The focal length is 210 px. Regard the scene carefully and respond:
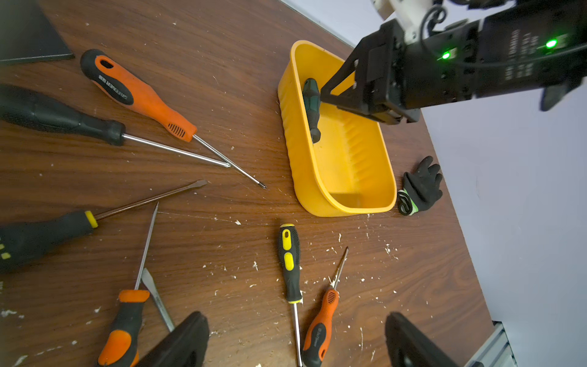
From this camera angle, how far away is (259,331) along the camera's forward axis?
8.54 inches

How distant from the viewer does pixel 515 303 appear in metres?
0.53

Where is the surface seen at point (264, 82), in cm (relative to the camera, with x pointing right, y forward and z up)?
(-4.7, 32.7, 17.2)

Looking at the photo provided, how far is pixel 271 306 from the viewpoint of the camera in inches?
9.11

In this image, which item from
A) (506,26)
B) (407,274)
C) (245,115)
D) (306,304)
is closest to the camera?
(506,26)

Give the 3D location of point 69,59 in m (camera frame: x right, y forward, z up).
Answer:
(-0.212, 0.195, 0.124)

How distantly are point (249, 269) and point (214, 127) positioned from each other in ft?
0.55

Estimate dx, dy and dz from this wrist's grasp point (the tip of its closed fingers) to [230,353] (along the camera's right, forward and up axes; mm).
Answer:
(-61, 102, -88)

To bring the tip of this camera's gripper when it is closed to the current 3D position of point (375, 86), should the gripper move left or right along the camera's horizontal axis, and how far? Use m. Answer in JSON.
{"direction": "right", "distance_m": 0.077}

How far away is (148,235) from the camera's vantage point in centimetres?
18.6

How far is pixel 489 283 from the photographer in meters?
0.57

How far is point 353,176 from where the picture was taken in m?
0.37

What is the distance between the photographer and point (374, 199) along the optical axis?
0.34 meters

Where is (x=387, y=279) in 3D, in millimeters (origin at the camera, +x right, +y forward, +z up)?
(160, 352, -128)

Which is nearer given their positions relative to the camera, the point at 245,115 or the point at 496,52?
the point at 496,52

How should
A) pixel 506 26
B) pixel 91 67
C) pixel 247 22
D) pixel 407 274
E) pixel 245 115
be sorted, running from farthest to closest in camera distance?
1. pixel 407 274
2. pixel 247 22
3. pixel 245 115
4. pixel 91 67
5. pixel 506 26

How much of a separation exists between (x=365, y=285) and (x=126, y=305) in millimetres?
294

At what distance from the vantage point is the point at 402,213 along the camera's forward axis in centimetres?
43.2

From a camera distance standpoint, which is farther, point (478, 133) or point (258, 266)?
point (478, 133)

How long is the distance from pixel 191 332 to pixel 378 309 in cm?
31.6

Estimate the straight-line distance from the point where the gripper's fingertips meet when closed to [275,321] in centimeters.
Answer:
15.6

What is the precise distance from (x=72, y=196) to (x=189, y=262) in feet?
0.34

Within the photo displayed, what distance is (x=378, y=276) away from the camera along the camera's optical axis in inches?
13.40

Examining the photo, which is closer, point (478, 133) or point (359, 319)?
point (359, 319)

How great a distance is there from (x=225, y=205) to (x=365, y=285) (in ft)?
0.78

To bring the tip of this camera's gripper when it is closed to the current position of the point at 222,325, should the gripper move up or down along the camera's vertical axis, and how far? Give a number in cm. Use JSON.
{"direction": "down", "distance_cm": 6.4}

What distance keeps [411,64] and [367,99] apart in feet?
0.14
